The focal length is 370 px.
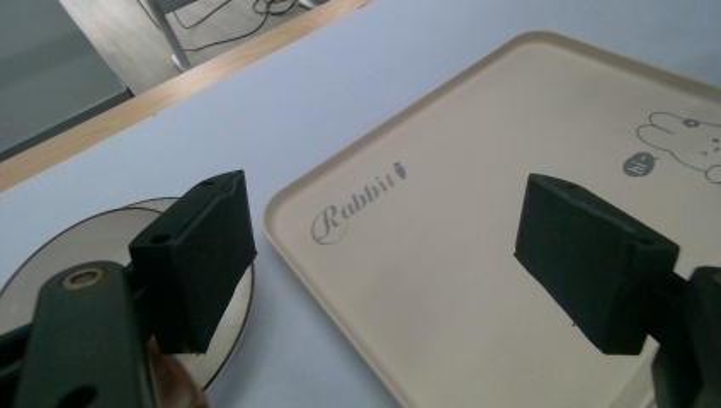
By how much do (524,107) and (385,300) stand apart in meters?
0.232

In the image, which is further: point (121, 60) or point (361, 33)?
point (121, 60)

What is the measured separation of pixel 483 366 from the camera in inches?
8.62

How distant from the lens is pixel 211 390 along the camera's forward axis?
231 millimetres

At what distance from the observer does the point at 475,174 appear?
310 millimetres

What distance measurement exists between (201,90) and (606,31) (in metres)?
0.474

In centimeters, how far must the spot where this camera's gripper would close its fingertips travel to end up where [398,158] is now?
22.7

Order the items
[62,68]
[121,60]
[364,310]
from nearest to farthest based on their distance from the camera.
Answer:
[364,310]
[62,68]
[121,60]

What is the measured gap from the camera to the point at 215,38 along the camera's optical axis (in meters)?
1.993

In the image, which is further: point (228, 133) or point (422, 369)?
point (228, 133)

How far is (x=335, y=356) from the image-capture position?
235mm

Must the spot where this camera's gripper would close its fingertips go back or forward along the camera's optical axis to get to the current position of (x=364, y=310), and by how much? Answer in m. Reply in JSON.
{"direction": "forward", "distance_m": 0.142}

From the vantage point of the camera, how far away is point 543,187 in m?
0.096

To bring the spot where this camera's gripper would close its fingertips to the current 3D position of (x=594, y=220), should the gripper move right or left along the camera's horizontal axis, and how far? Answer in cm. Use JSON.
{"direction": "right", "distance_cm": 4.6}

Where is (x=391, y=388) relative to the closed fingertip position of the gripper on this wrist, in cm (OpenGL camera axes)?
(1.3, -10.9, -10.1)

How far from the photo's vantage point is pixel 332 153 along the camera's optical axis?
1.080 feet

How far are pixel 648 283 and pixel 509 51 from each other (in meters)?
0.394

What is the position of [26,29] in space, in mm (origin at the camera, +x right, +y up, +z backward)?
(-1165, 609, -1281)

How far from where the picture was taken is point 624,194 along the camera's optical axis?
28.0cm

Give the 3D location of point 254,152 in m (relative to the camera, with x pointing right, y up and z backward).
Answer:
(-0.105, 0.052, -0.365)

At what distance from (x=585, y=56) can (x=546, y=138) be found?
13.5 cm

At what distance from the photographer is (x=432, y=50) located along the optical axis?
1.423ft

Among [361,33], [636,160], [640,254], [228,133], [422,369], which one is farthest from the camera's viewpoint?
[361,33]

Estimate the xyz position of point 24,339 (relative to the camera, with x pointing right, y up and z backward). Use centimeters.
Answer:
(-5.8, -2.3, -6.4)

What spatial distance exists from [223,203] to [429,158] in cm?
25.7

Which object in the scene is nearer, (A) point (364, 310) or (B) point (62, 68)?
(A) point (364, 310)

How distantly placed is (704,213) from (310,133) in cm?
32.6
